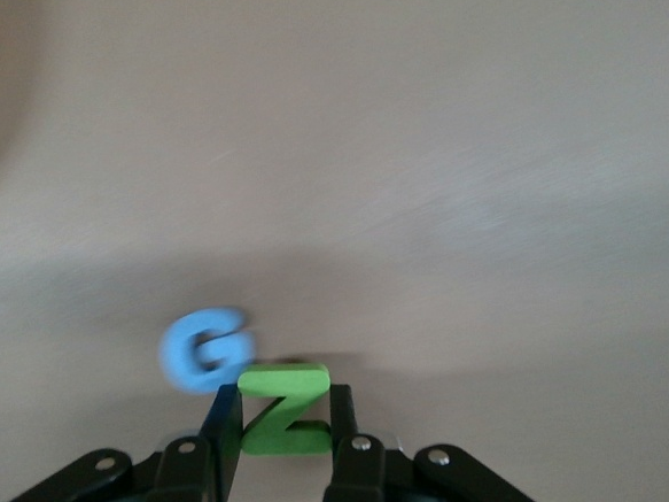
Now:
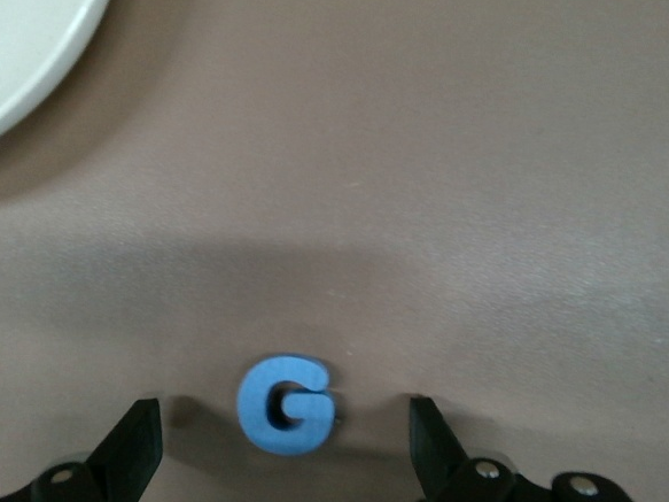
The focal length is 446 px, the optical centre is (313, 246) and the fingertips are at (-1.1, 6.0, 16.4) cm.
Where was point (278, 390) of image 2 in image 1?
[199, 339]
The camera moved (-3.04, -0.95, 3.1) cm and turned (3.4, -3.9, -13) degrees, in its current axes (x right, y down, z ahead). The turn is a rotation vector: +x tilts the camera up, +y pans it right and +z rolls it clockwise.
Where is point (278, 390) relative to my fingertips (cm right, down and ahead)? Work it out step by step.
Same point in image 1: (199, 339)
Lens distortion: small
Corrected for the turn = (199, 339) rotated by (-3.4, 3.9, 13) degrees = (209, 340)
Parallax in x = 209 - 278 = -69 px
Pixels from centre = 209 - 313 = -104 px
Depth = (focal length * move right - pixels from centre * move ahead) / parallax = (446 * (-3.04) - (-104) * 3.1) / (-69) = (-1355.84 - (-322.4)) / (-69) = -1033.44 / (-69) = 15.0 cm
Right of the camera = (x - centre x) * depth / focal length = (278 - 313) * 15.0 / 446 = -1.2 cm
Down from the camera = (y - centre y) * depth / focal length = (390 - 246) * 15.0 / 446 = 4.8 cm
Offset = (right, down, depth) - fingertips = (-1.2, 4.8, 15.0) - (-1.1, 6.0, 16.4) = (-0.1, -1.2, -1.4) cm
Between the fingers? maybe
